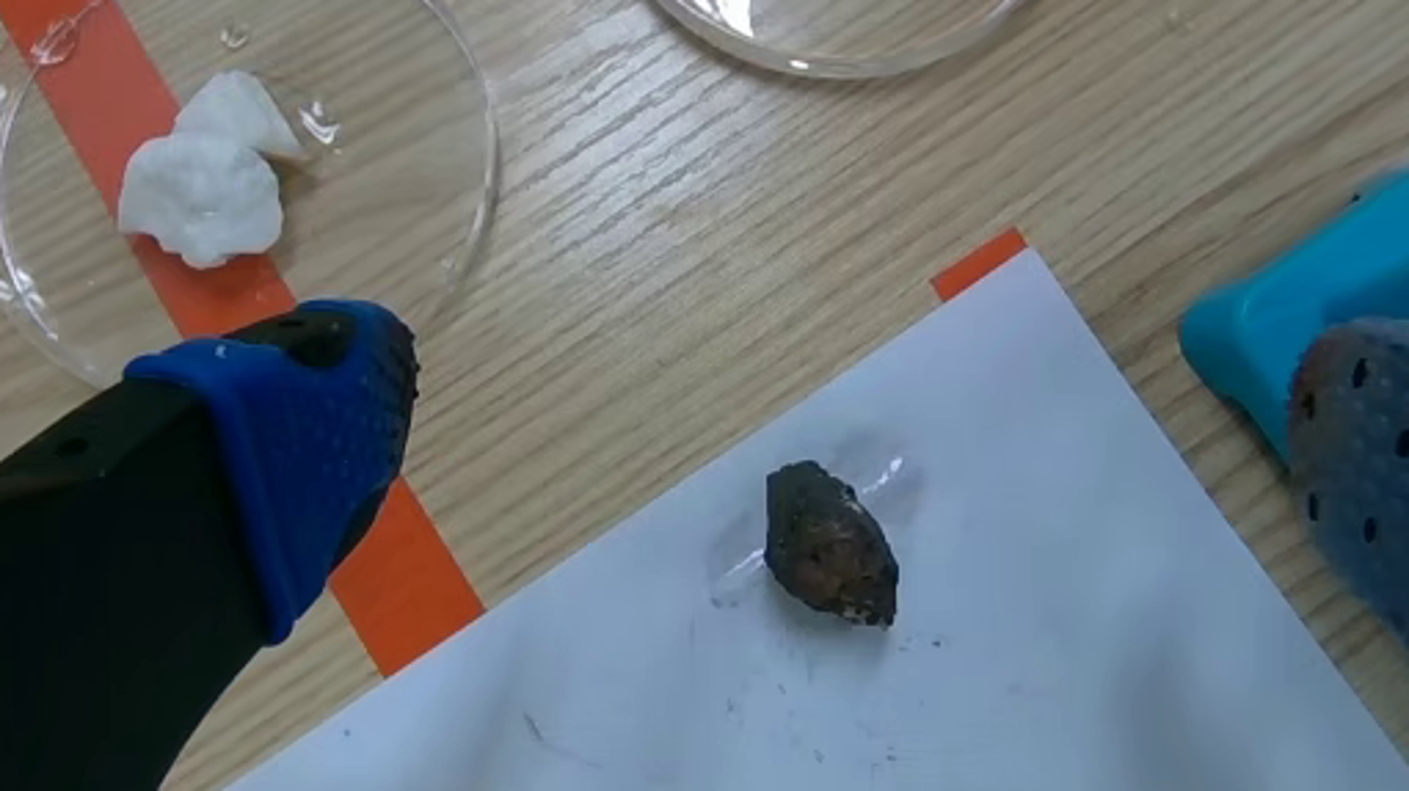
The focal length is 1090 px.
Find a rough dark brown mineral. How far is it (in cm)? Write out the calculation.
Location: (825, 555)
Opposite edges: (829, 611), (834, 477)
Apparent span = √((834 - 829)² + (611 - 477)²) = 134 px
Physical span ≈ 2.2 cm
Depth = focal length × physical span / apparent span = 1090 × 2.2 / 134 = 17.9 cm
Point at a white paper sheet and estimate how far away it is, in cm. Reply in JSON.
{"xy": [1101, 770], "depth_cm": 18.0}
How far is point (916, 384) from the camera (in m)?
0.19
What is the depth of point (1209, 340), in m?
0.19
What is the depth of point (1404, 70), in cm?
20.8
